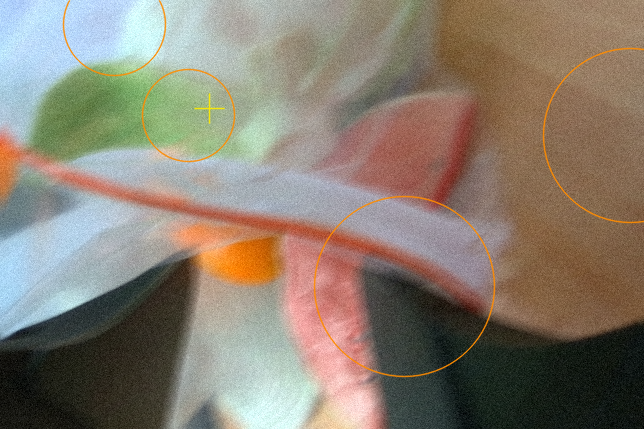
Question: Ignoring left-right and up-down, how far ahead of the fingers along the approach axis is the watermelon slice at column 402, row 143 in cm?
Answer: 3.3

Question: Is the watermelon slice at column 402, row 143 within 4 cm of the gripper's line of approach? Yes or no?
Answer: no

